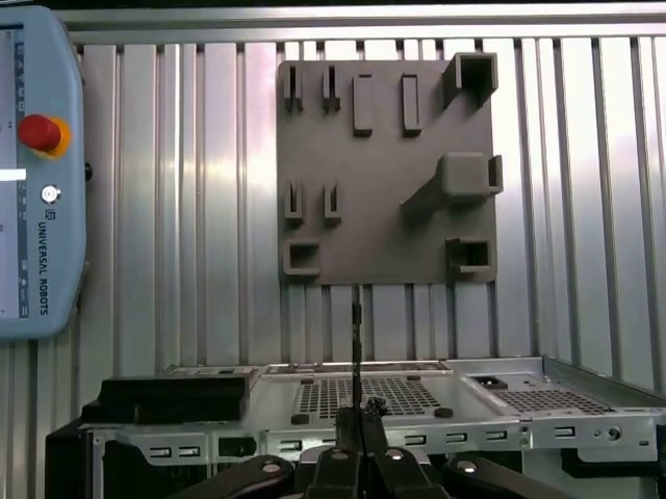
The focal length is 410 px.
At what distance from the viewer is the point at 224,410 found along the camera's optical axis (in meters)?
0.234

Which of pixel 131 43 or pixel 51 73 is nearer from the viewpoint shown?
pixel 51 73

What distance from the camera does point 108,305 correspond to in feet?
1.272

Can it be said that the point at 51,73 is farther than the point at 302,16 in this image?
No

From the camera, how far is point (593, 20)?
0.416m

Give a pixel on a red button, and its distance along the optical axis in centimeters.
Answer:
(40, 132), 33.5 centimeters

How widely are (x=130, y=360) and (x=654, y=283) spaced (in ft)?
1.669

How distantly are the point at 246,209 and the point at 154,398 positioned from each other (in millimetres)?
201

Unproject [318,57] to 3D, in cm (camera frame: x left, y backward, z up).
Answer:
(1.3, -41.0, 19.8)

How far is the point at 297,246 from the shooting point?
361mm

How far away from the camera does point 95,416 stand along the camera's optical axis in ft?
0.758

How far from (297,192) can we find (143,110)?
0.586 ft

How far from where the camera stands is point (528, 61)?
0.409 m

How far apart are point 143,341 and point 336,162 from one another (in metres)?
0.249

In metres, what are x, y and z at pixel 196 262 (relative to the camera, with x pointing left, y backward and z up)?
(0.129, -0.392, -0.007)

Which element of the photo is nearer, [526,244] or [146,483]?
[146,483]

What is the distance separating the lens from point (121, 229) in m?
0.392

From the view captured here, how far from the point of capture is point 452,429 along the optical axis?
219 mm

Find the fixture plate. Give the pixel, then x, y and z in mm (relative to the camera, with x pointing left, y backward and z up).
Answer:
(385, 166), at (-51, -393, 84)
